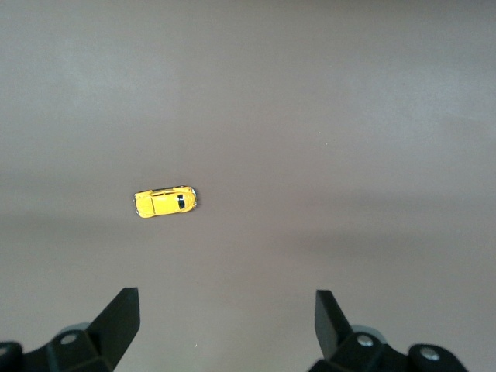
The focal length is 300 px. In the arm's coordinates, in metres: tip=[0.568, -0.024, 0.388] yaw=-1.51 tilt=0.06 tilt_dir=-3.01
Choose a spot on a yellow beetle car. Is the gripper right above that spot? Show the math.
Yellow beetle car: pixel (178, 199)
Spot straight below the gripper: (240, 182)
Gap right in the image ≈ -0.107 m
Gap up in the image ≈ -0.023 m
Image right, in the arm's axes = (cos(yaw), sin(yaw)) = (cos(-1.51), sin(-1.51)) = (0.061, -0.998)
Image up, in the arm's axes = (-sin(yaw), cos(yaw)) = (0.998, 0.061)
Move = gap right × image right + gap up × image up = -0.107 × (0.061, -0.998) + (-0.023) × (0.998, 0.061) = (-0.029, 0.105) m
Goal = tip + move = (0.568, -0.024) + (-0.029, 0.105) = (0.539, 0.081) m
Length of the move = √((-0.029)² + 0.105²) = 0.109 m
Lined up (within 0.02 m)? 0.109 ≥ 0.02, so no
